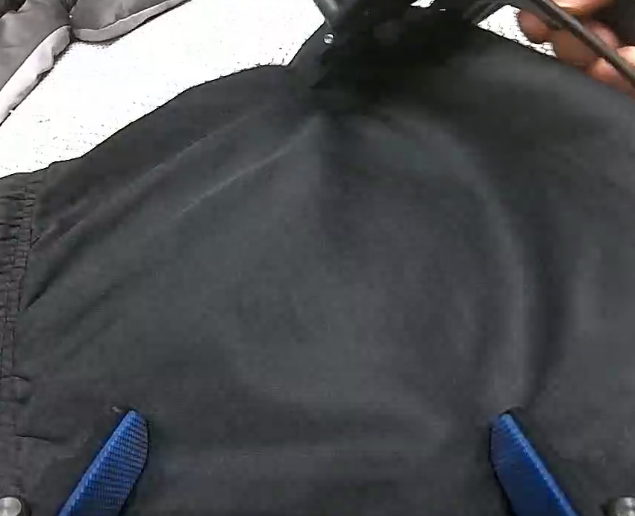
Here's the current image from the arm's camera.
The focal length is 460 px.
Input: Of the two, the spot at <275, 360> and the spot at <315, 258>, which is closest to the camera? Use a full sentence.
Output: Of the spot at <275, 360> and the spot at <315, 258>, the lower depth value goes to the spot at <275, 360>.
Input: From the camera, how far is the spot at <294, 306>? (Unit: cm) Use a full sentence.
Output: The spot at <294, 306> appears at a camera distance of 15.3cm.
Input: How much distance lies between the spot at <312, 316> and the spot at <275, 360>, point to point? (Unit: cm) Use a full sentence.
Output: Going straight from the spot at <312, 316> to the spot at <275, 360> covers 1.9cm.
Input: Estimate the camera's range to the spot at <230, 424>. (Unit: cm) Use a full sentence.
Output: Seen from the camera, the spot at <230, 424> lies at a depth of 13.1cm.
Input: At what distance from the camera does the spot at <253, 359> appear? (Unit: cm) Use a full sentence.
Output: From the lens, the spot at <253, 359> is about 14.2cm away.
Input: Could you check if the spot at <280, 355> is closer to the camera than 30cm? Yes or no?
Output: yes
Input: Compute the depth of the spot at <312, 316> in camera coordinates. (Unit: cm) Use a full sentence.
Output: The spot at <312, 316> sits 15.1cm from the camera.
